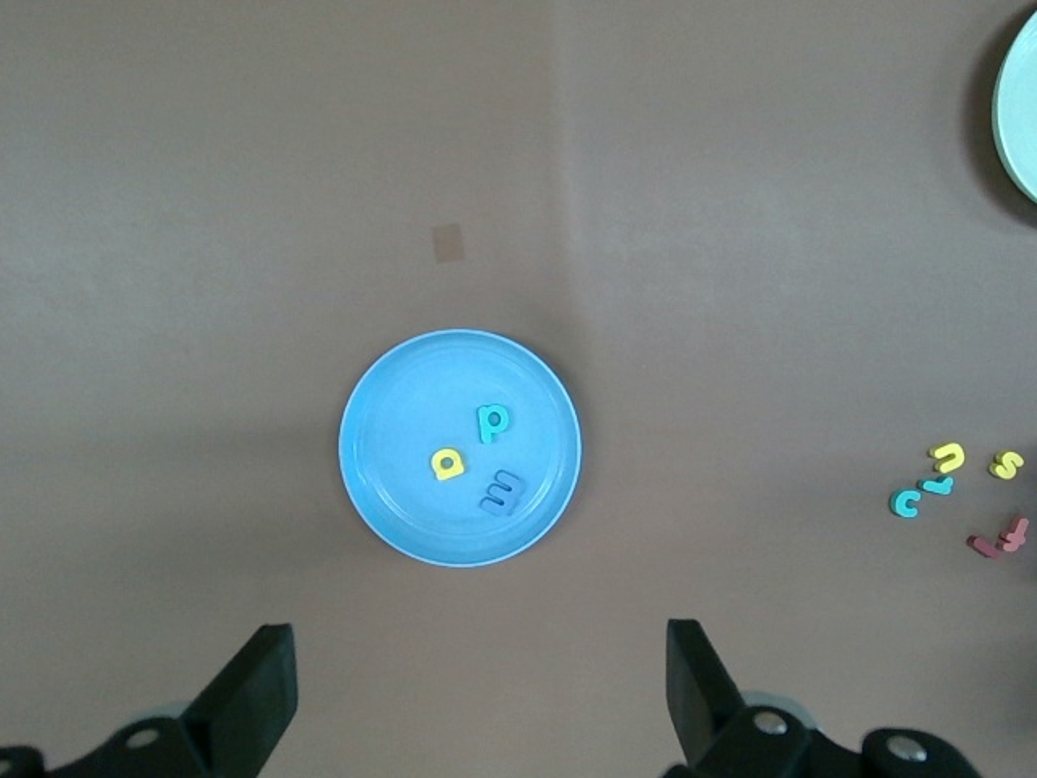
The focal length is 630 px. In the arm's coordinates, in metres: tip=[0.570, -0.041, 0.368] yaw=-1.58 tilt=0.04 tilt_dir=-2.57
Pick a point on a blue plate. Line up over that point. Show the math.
Blue plate: pixel (459, 438)
Where the gripper would land: (501, 416)
Offset right in the picture: about -0.036 m
Offset up in the picture: about -0.018 m
Picture right, in the arm's axes = (cos(yaw), sin(yaw)) = (cos(-1.58), sin(-1.58)) = (-0.009, -1.000)
Picture up, in the arm's axes = (-sin(yaw), cos(yaw)) = (1.000, -0.009)
Move = offset right * picture right + offset up * picture up = -0.036 * (-0.009, -1.000) + (-0.018) * (1.000, -0.009) = (-0.018, 0.036) m
Target = tip + move = (0.570, -0.041) + (-0.018, 0.036) = (0.552, -0.005) m
Distance to move = sqrt((-0.018)^2 + 0.036^2) = 0.040 m
Lined up already (within 0.02 m)? 0.040 >= 0.02, so no
